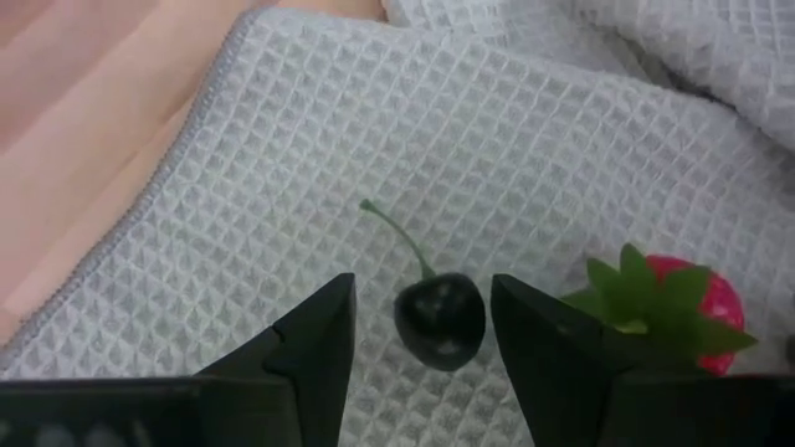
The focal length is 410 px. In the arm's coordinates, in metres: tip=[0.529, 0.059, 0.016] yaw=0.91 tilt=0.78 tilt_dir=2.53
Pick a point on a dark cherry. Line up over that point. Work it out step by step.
Dark cherry: pixel (440, 319)
Where the gripper would land: (433, 289)
Offset right in the image ≈ 0.002 m
Offset up in the image ≈ -0.009 m
Image right, in the arm's axes = (cos(yaw), sin(yaw)) = (cos(0.91), sin(0.91)) = (0.614, 0.790)
Image up, in the arm's axes = (-sin(yaw), cos(yaw)) = (-0.790, 0.614)
Move = offset right × image right + offset up × image up = 0.002 × (0.614, 0.790) + (-0.009) × (-0.790, 0.614) = (0.008, -0.004) m
Goal = tip + move = (0.529, 0.059) + (0.008, -0.004) = (0.537, 0.055) m
Length of the move = √(0.008² + (-0.004)²) = 0.009 m
Already lined up (within 0.02 m)? 0.009 < 0.02, so yes
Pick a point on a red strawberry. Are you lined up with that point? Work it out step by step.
Red strawberry: pixel (677, 309)
Where the gripper would land: (433, 289)
Offset right in the image ≈ 0.057 m
Offset up in the image ≈ -0.008 m
Image right, in the arm's axes = (cos(yaw), sin(yaw)) = (cos(0.91), sin(0.91)) = (0.614, 0.790)
Image up, in the arm's axes = (-sin(yaw), cos(yaw)) = (-0.790, 0.614)
Move = offset right × image right + offset up × image up = 0.057 × (0.614, 0.790) + (-0.008) × (-0.790, 0.614) = (0.041, 0.040) m
Goal = tip + move = (0.529, 0.059) + (0.041, 0.040) = (0.570, 0.099) m
Length of the move = √(0.041² + 0.040²) = 0.057 m
Lined up (within 0.02 m)? 0.057 ≥ 0.02, so no
